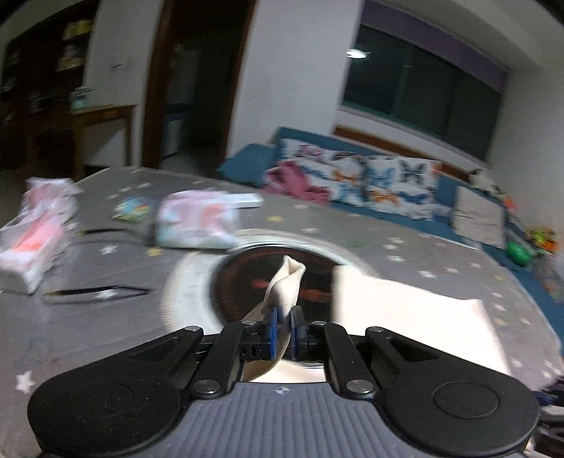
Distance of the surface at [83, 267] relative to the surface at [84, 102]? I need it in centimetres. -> roughly 242.5 centimetres
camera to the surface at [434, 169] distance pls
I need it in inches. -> The camera is 68.3 inches from the surface at [434, 169].
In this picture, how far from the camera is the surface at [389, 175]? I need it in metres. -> Roughly 1.761 metres from the viewpoint.
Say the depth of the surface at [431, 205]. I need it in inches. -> Maybe 71.0 inches.
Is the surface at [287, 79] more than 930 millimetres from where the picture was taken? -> Yes
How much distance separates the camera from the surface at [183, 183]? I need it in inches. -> About 23.7 inches.
